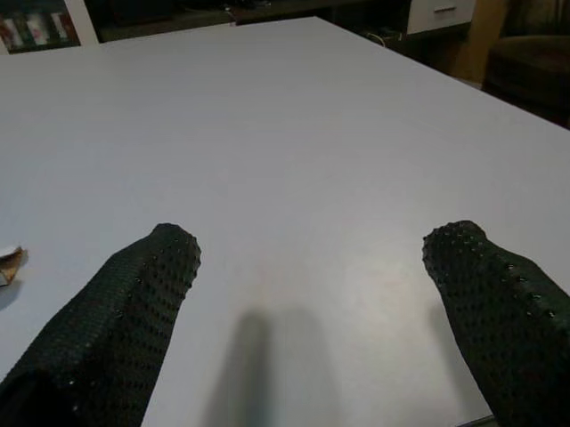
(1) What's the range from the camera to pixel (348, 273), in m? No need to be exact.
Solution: It's roughly 0.16 meters from the lens.
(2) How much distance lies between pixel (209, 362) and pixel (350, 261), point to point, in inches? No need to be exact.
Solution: Best guess: 3 inches.
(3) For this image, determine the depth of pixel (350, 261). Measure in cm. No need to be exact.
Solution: 17 centimeters from the camera.
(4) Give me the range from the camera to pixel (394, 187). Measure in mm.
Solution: Somewhere near 213 millimeters.
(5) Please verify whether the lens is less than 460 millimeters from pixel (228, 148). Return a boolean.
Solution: True
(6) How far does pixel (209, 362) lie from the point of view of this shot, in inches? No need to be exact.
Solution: It's roughly 5 inches from the lens.
